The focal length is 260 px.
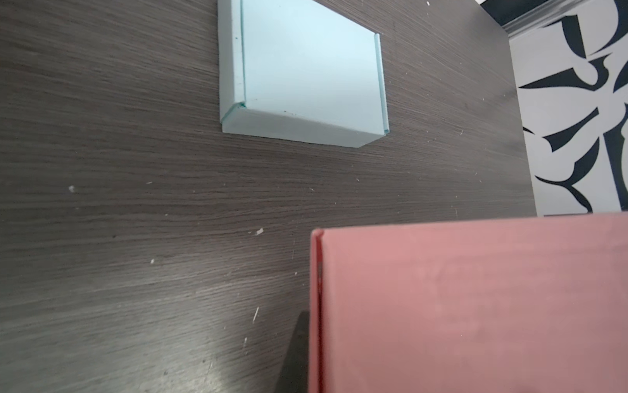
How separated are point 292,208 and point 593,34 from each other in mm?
825

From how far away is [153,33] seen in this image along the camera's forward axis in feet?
0.589

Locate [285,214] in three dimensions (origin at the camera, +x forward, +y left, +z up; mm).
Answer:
(226, 24, -13)

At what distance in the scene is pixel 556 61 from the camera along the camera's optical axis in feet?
2.014

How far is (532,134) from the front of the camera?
0.657 metres

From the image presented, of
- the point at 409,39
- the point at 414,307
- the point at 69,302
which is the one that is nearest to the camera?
the point at 414,307

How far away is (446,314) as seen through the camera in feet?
0.200

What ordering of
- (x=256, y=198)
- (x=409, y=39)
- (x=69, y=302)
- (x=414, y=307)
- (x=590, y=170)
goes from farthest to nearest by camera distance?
(x=590, y=170) → (x=409, y=39) → (x=256, y=198) → (x=69, y=302) → (x=414, y=307)

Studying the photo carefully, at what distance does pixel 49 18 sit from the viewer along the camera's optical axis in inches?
5.90

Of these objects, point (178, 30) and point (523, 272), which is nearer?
point (523, 272)

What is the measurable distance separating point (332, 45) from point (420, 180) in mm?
206

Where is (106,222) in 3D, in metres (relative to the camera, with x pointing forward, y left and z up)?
(0.159, 0.123, -0.013)

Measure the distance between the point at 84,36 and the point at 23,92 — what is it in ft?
0.150

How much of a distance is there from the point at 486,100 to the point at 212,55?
53.7cm

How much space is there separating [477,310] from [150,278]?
0.584 ft

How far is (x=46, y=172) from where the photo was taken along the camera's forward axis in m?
0.145

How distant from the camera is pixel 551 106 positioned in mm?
624

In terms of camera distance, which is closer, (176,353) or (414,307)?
(414,307)

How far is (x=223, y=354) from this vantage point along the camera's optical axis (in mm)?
190

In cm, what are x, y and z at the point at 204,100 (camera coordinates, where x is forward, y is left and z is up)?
(19.5, 8.3, 6.9)

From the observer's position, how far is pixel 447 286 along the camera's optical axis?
0.065 m

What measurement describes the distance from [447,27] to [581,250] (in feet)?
1.682

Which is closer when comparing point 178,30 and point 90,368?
point 90,368
